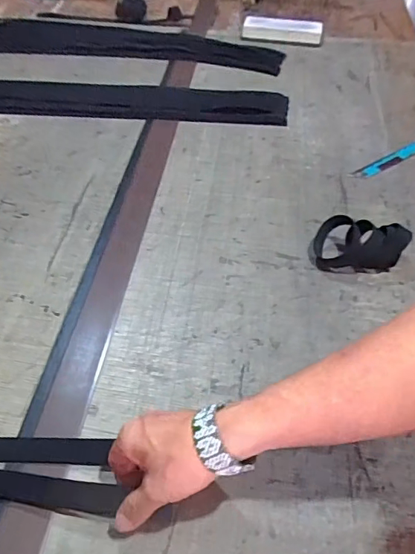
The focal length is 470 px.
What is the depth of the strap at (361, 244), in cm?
62.5
